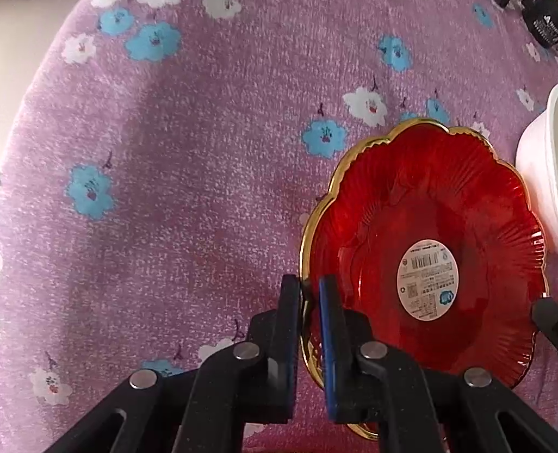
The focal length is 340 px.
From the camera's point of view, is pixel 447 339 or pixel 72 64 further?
pixel 447 339

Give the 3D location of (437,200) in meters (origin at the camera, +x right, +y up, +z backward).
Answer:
(0.084, 0.013, -0.163)

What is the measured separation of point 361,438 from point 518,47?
36.0 cm

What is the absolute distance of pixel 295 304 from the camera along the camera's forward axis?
101 mm

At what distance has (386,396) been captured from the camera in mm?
63

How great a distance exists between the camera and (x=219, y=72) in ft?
0.481

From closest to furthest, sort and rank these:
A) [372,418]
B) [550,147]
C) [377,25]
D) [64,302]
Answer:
[372,418], [64,302], [550,147], [377,25]

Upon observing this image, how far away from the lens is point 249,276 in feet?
0.491

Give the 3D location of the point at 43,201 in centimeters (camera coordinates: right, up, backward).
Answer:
(-10.4, 0.8, -12.0)

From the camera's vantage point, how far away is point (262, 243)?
15.2 cm

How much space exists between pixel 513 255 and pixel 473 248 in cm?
2.8

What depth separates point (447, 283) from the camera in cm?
16.5

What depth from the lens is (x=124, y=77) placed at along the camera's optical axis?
0.130 metres

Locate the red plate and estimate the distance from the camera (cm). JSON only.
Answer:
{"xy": [425, 249], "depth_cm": 16.4}

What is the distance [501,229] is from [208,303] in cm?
16.3

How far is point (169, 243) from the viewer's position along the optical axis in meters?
0.138

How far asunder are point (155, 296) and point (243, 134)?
0.273 ft

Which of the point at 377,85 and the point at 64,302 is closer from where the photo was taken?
the point at 64,302
